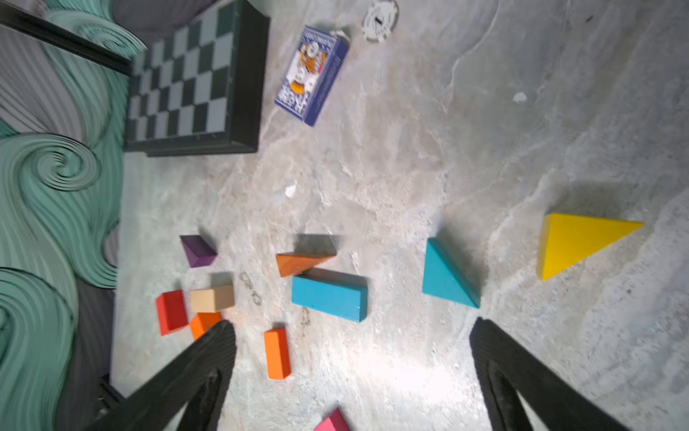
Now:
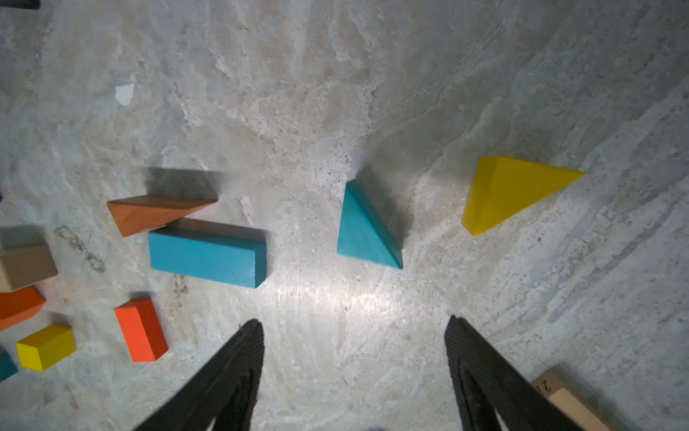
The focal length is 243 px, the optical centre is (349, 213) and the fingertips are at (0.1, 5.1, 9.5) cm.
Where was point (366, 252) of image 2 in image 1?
[445, 293]
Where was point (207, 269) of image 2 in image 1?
[327, 304]
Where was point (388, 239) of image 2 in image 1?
[465, 284]
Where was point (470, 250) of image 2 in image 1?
[551, 300]
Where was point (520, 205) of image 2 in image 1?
[584, 253]
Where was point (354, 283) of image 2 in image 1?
[439, 327]
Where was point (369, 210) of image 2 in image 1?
[446, 258]
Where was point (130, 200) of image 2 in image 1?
[286, 253]
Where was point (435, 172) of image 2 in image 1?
[504, 229]
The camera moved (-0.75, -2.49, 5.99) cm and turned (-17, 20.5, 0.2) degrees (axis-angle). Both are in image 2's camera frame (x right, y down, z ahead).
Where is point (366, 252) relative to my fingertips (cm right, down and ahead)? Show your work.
Match in image 1: (445, 293)
Lens distortion: small, but non-square pixels can throw off triangulation
Depth ~ 15.0 cm
Right of the camera = (x - centre x) * depth / focal length = (366 - 349) * 15.0 / 243 = 1.0 cm
Down from the camera = (y - centre y) * depth / focal length = (252 - 213) * 15.0 / 243 = 2.4 cm
Offset = (right, down, depth) - fingertips = (1.0, 2.4, 15.0) - (0.1, 5.1, 9.5) = (0.9, -2.7, 5.5) cm
Would closing now pinch that exact spot? no
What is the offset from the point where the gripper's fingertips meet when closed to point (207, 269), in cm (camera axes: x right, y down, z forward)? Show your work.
Match in image 1: (327, 304)
Lens distortion: small, but non-square pixels can throw off triangulation
Depth ~ 17.7 cm
Right of the camera ~ -10.4 cm
Down from the camera ~ 3.9 cm
Offset = (right, down, depth) - fingertips = (-10.4, 3.9, 17.7) - (0.1, 5.1, 9.5) = (-10.5, -1.2, 8.2) cm
Would closing now pinch that exact spot? no
